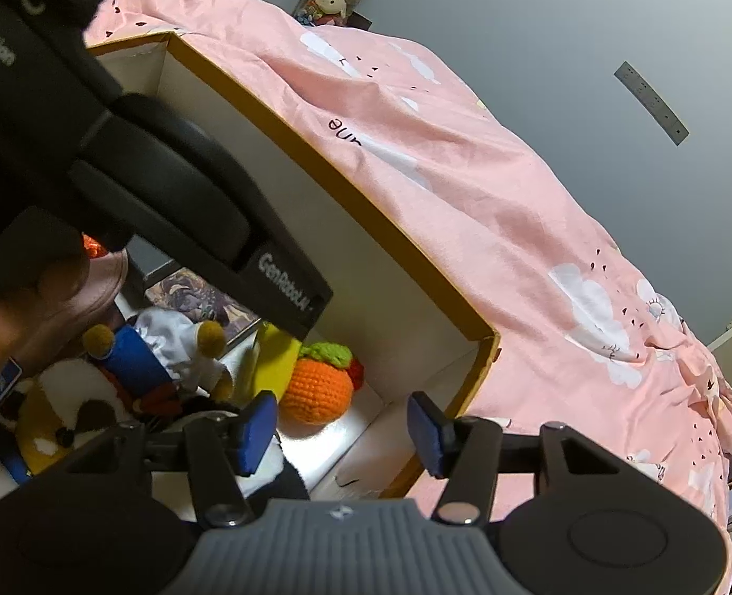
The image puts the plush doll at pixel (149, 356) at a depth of 156 millimeters.
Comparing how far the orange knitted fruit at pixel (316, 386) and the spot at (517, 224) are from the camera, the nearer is the orange knitted fruit at pixel (316, 386).
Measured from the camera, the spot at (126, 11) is 336 millimeters away.
